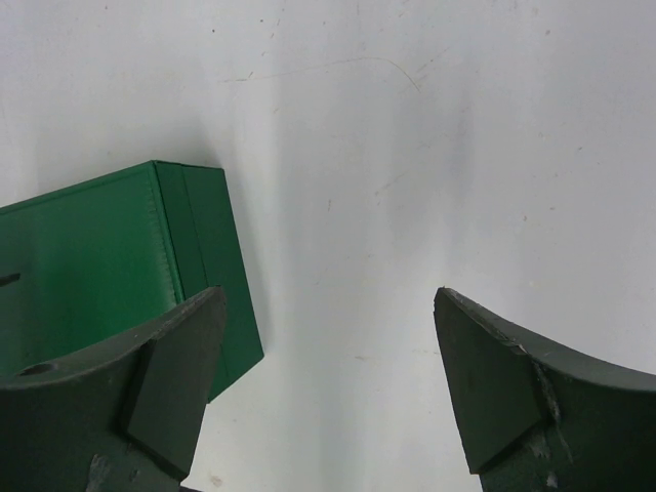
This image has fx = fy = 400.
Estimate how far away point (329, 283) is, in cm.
33.2
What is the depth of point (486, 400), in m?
0.100
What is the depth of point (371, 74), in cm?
30.0
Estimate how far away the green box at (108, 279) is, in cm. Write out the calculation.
True size ≈ 17.5 cm
Edge pixels: (19, 279), (246, 279)
Apparent size = 246 - 19 = 227 px
Depth = focal length · true size / apparent size = 400 · 17.5 / 227 = 30.8 cm
